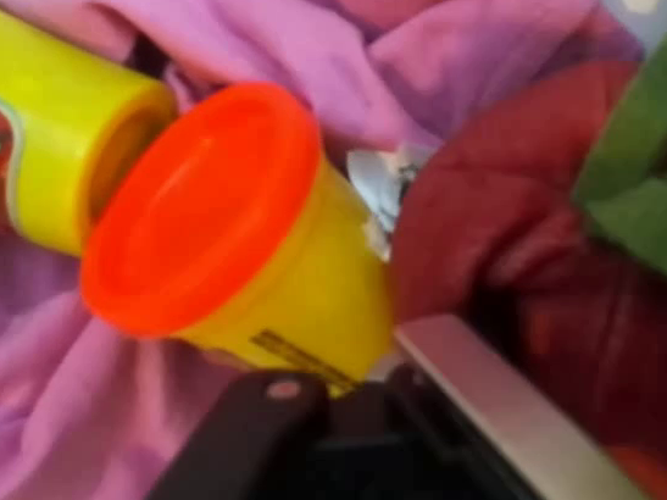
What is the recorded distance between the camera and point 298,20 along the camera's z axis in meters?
0.170

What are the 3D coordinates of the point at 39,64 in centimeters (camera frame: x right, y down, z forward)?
(-5.3, -3.5, 17.5)

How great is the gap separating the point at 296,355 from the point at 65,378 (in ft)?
0.189

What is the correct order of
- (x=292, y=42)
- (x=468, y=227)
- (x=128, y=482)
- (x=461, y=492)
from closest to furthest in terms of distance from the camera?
(x=461, y=492), (x=468, y=227), (x=292, y=42), (x=128, y=482)

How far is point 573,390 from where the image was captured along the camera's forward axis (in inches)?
4.86

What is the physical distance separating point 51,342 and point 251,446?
0.099 meters

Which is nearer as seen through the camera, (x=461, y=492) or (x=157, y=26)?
(x=461, y=492)

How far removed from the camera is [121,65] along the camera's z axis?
18.3 cm

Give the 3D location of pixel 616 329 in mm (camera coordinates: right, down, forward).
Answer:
(39, 11, 120)

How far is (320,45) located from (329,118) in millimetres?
14

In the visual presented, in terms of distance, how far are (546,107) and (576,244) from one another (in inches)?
0.87

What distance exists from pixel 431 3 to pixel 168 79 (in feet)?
0.187

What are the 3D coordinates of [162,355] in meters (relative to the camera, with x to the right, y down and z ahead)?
(-0.035, 0.022, 0.197)

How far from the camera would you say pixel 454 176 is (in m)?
0.134

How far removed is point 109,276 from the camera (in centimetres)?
15.9

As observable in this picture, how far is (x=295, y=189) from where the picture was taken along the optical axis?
0.143m

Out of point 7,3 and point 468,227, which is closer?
point 468,227

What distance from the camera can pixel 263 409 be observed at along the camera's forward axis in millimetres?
111

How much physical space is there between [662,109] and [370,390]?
0.180 ft

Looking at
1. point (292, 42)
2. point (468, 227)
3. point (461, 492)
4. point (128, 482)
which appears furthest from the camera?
point (128, 482)

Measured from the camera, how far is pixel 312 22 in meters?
0.170

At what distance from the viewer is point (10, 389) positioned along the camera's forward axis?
191mm
